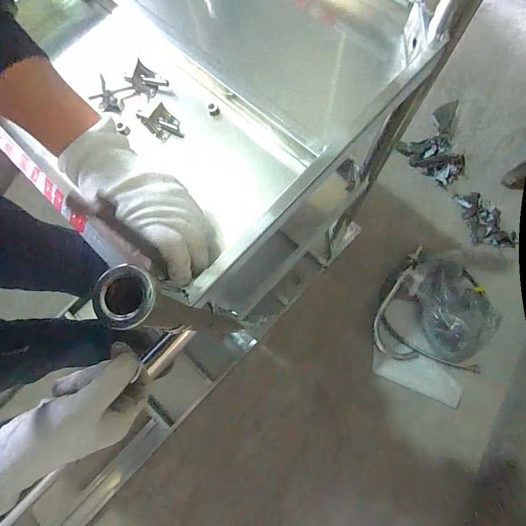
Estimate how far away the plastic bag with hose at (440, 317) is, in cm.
88.7
